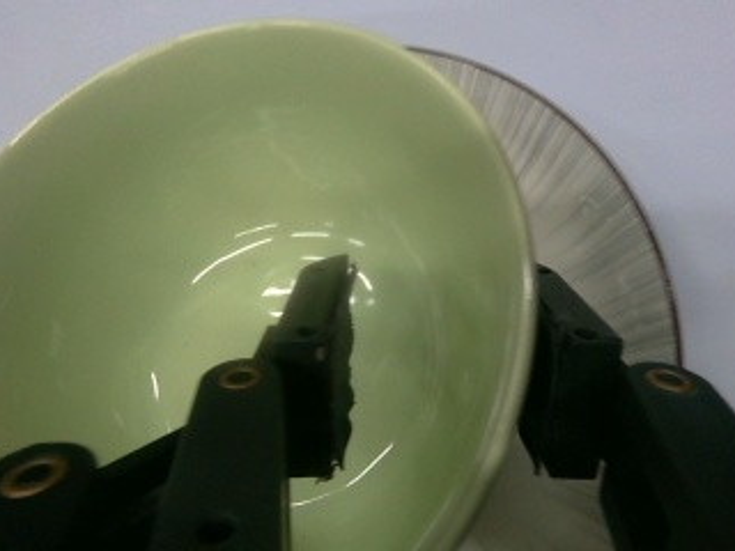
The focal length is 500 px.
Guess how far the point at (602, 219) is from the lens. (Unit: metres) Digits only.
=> 0.121
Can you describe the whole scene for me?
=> A glossy bowl sits over a streaked round dish with a dark rim, on a pale surface. Two dark gripper fingers reach in from the bottom, one on each side of the bowl's right wall.
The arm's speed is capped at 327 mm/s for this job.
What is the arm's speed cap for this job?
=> 327 mm/s
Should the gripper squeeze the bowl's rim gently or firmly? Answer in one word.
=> Gently
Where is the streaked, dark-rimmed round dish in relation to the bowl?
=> The streaked dish is under the bowl and sticks out to its right.
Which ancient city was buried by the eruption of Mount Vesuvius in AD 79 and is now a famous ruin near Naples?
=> Pompeii was buried by the eruption of Mount Vesuvius in AD 79.
